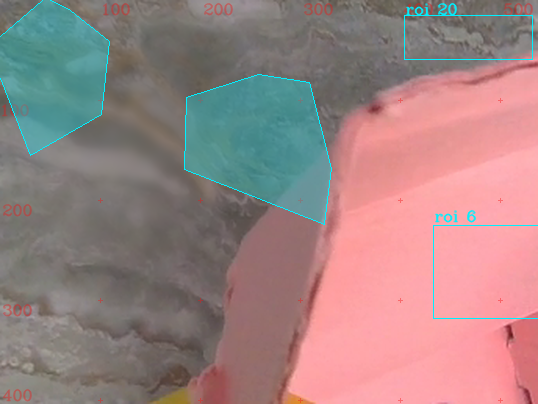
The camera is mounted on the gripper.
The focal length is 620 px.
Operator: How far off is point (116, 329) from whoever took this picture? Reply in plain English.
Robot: About 0.206m from the camera.
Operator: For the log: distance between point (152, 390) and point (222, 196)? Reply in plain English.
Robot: About 0.073m, straight-line.
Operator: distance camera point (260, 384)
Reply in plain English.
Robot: Point (260, 384) sits about 0.062m away.
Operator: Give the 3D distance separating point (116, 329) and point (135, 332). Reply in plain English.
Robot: I'd say 0.007m.
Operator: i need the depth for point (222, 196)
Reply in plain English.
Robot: It's roughly 0.229m from the lens.
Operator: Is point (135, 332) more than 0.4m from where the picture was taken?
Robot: Nope
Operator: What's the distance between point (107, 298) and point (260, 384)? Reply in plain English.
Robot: It comes to 0.155m.
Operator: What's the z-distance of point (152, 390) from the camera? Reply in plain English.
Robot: About 0.208m.
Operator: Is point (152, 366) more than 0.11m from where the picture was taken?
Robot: Yep
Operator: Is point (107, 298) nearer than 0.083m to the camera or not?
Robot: Nope
